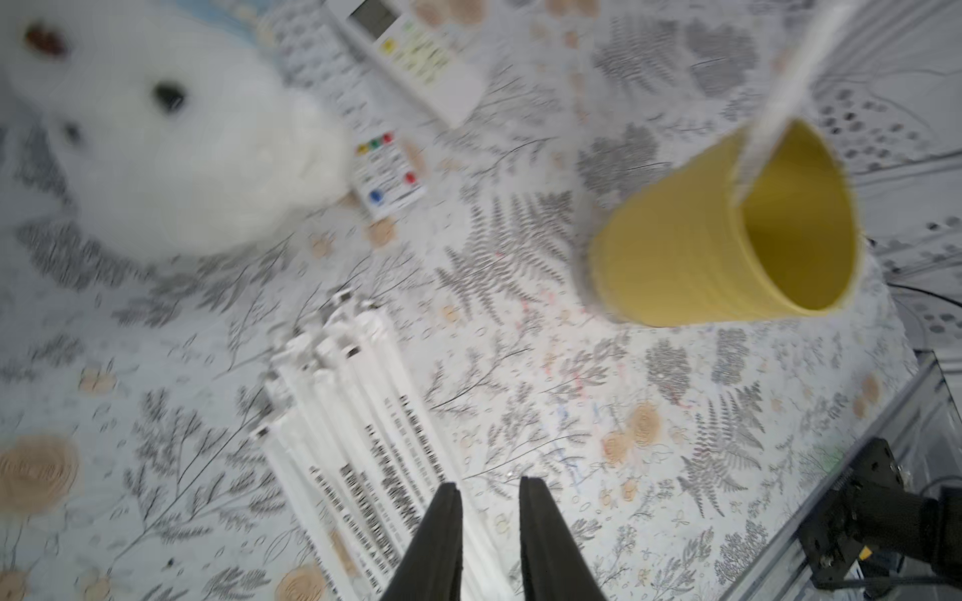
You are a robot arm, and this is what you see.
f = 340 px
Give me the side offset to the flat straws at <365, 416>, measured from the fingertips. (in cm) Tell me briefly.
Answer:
8.5 centimetres to the left, roughly.
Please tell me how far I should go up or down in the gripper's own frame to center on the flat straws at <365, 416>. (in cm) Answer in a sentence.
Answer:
The gripper should go 8.4 centimetres down.
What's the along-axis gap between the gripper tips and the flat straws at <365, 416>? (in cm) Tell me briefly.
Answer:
11.4 centimetres along the approach axis.
